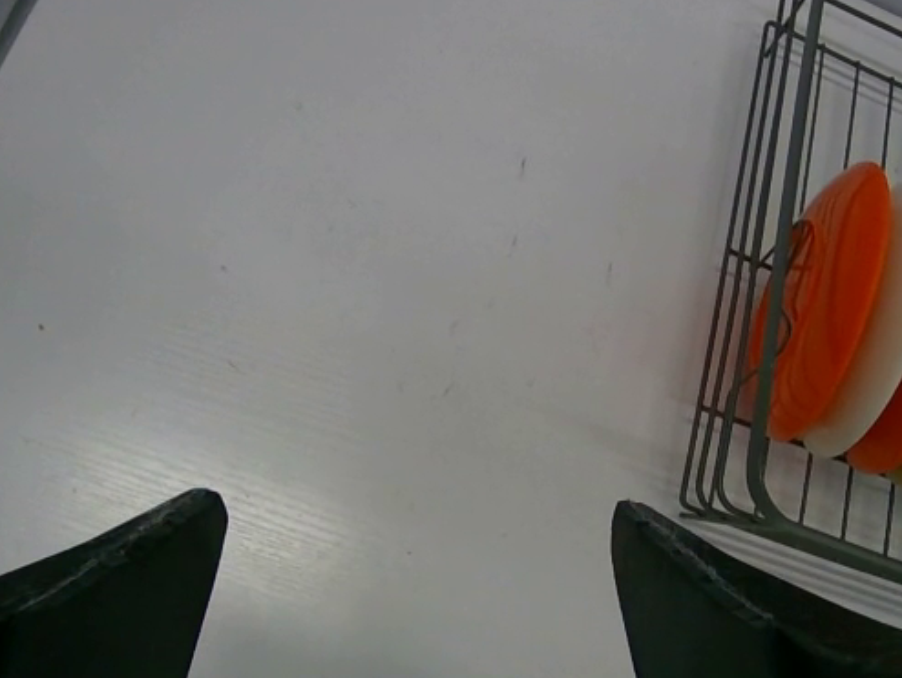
1. Actual length of the orange plate at pixel (840, 233), please. [millimeters] No need to be exact. Just the number.
139
2. what depth is the dish rack at pixel (829, 106) at
[millimeters] No need to be exact. Just the number.
518
3. Could you tell me how far apart the orange plate at pixel (840, 233) and the dish rack at pixel (829, 106) really are? [millimeters] No need to be exact. Just the number.
242
